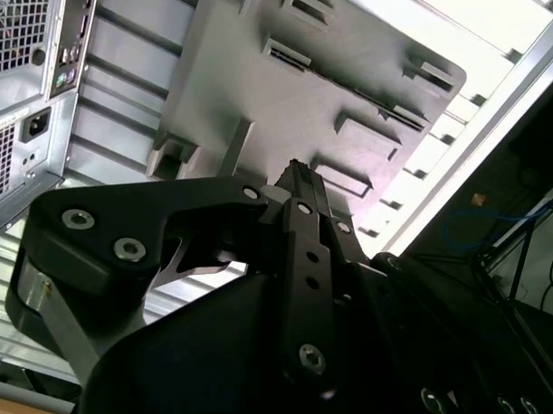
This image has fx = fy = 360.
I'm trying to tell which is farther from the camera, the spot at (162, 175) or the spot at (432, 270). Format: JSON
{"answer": "spot at (432, 270)"}

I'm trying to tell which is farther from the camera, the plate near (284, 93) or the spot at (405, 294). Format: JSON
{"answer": "plate near (284, 93)"}

